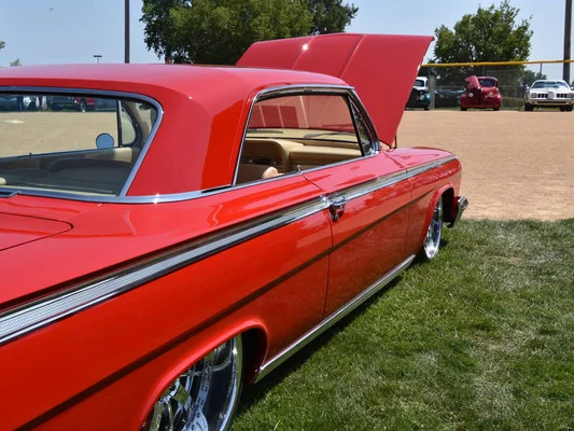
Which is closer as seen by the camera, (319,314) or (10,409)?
(10,409)

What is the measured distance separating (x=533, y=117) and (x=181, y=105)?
21701 mm

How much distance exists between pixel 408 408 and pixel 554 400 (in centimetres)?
65

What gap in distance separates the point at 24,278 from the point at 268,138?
2.58m

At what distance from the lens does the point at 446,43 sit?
4312 centimetres

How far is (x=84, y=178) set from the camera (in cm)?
221

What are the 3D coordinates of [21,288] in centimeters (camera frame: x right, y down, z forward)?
(-56, 15, 137)

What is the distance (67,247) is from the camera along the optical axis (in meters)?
1.60

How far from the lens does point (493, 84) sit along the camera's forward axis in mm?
28007

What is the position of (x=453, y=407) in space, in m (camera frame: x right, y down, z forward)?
(0.69, 0.79, 2.68)

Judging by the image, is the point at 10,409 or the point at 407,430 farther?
the point at 407,430

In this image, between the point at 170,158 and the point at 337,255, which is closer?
the point at 170,158

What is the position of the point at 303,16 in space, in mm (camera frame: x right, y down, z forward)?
(1140, -14031, 45847)

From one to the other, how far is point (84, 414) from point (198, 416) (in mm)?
771

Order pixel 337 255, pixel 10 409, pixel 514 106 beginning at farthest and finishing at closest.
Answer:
1. pixel 514 106
2. pixel 337 255
3. pixel 10 409

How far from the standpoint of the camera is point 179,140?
7.01 ft

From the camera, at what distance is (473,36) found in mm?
42468

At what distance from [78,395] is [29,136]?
234cm

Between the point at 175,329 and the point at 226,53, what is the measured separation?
43.1 meters

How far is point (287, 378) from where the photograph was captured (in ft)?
9.37

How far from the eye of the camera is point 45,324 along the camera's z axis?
1375 mm

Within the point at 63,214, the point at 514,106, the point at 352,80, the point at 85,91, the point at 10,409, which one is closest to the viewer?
the point at 10,409

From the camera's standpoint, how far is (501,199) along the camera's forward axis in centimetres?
724
